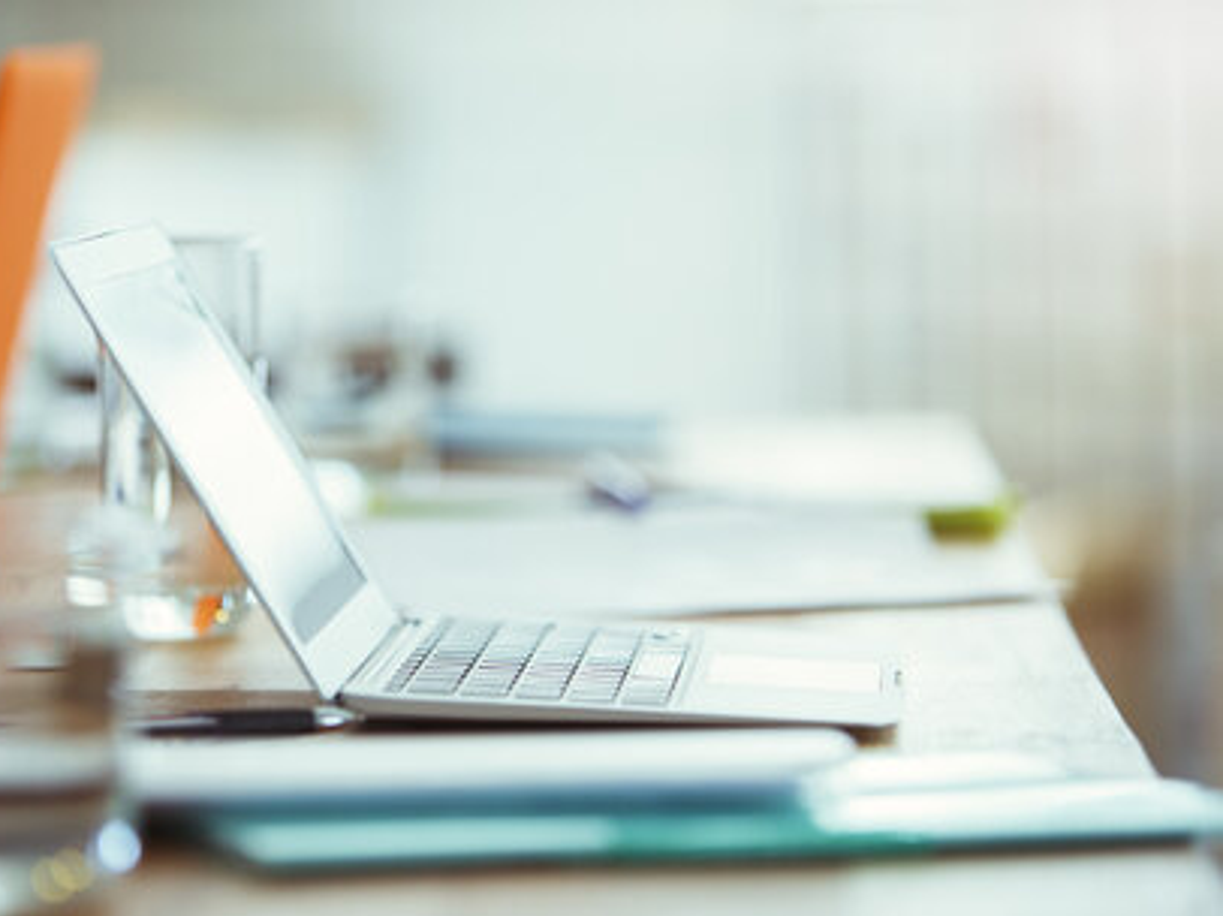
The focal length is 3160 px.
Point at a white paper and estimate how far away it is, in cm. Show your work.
Pixel: (685, 561)
Endpoints: (365, 561), (1034, 561)
Size in pixels = 1034 − 365 = 669 px
True size ≈ 31.8 cm
Depth = focal length × true size ÷ size in pixels = 3160 × 31.8 ÷ 669 = 150.2 cm
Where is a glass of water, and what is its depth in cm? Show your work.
Pixel: (158, 483)
Endpoints: (161, 640), (212, 236)
Size in pixels = √((212 − 161)² + (640 − 236)²) = 407 px
True size ≈ 17.0 cm
Depth = focal length × true size ÷ size in pixels = 3160 × 17.0 ÷ 407 = 132.0 cm
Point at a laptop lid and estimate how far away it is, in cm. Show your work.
Pixel: (227, 450)
Endpoints: (100, 239), (359, 661)
Size in pixels = √((359 − 100)² + (661 − 239)²) = 495 px
True size ≈ 18.8 cm
Depth = focal length × true size ÷ size in pixels = 3160 × 18.8 ÷ 495 = 120.0 cm
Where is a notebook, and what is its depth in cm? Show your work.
Pixel: (365, 613)
Endpoints: (52, 251), (890, 721)
Size in pixels = √((890 − 52)² + (721 − 251)²) = 961 px
True size ≈ 36.2 cm
Depth = focal length × true size ÷ size in pixels = 3160 × 36.2 ÷ 961 = 119.0 cm
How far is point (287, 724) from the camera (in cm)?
113.0
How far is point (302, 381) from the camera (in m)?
1.957
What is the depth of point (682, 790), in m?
1.021
